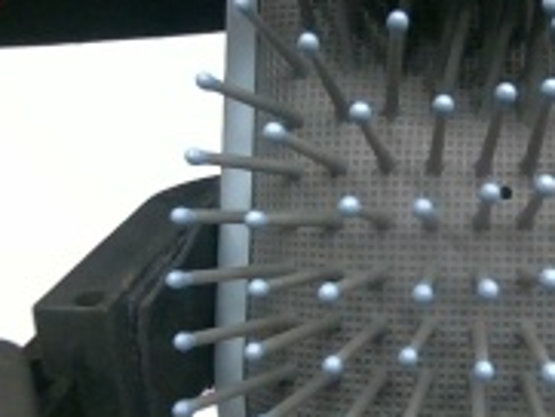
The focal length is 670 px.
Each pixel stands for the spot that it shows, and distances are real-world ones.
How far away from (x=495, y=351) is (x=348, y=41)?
4.2 cm

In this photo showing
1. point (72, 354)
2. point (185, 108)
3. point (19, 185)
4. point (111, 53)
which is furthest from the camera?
point (111, 53)

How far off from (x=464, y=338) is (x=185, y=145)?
308mm

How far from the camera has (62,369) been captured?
0.072 metres

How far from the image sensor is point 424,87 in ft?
0.265

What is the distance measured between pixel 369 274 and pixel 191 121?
32.8 centimetres

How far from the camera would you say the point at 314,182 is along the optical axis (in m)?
0.085

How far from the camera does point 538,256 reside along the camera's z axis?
0.076m

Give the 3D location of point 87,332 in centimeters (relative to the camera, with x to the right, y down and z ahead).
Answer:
(-1.8, 1.2, 6.9)

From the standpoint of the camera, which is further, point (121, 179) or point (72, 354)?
point (121, 179)

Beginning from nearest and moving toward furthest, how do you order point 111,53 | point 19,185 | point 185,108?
point 19,185
point 185,108
point 111,53

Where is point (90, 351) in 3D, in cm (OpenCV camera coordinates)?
(-1.8, 1.4, 7.0)

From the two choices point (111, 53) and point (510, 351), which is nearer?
point (510, 351)

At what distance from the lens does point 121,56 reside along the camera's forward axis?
0.464 metres

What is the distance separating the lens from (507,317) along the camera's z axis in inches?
3.02

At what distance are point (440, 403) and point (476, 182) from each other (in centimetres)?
2.7

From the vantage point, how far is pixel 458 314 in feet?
0.258

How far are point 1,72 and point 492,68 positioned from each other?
392mm

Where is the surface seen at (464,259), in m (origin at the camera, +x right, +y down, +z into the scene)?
(0.023, 0.006, 0.078)

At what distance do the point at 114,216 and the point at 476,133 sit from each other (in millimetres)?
256

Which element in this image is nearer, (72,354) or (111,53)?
(72,354)

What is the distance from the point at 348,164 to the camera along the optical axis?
84 millimetres

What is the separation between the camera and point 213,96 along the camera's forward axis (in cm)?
43.0
